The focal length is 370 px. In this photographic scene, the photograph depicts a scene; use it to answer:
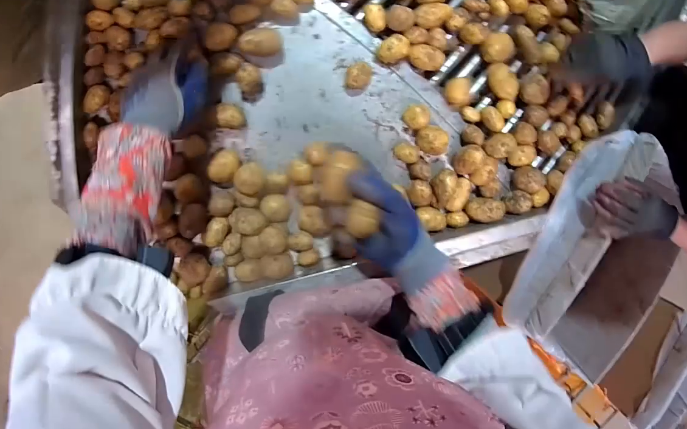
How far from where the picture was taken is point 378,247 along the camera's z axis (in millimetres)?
406

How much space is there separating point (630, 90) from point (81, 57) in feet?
3.043

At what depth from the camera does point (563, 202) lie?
551 millimetres

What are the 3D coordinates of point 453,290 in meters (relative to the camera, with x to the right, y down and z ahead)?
(0.121, 0.080, 0.390)

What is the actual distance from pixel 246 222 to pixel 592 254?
21.71 inches

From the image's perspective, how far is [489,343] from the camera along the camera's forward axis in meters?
0.361

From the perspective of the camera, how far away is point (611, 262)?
716mm

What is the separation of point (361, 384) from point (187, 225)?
35.9 cm

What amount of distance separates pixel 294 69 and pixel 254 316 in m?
0.333

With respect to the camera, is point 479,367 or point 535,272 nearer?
point 479,367

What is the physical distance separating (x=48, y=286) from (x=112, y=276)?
55mm

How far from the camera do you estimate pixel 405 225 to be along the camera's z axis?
15.41 inches

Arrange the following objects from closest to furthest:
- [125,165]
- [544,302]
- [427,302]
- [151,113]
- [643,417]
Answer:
[125,165]
[151,113]
[427,302]
[544,302]
[643,417]

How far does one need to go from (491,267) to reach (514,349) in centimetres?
35.5

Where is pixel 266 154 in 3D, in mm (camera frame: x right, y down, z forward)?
(-107, -87, 518)

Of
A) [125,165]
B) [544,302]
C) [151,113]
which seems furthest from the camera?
[544,302]

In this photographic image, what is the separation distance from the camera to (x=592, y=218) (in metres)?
0.542

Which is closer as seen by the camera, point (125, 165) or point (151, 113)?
point (125, 165)

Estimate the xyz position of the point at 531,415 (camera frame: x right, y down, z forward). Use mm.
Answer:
(170, 167, 262)

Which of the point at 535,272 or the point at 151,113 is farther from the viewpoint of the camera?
the point at 535,272

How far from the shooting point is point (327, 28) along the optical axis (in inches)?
18.92

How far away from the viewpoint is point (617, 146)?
1.779ft

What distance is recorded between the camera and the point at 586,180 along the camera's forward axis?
54.9cm
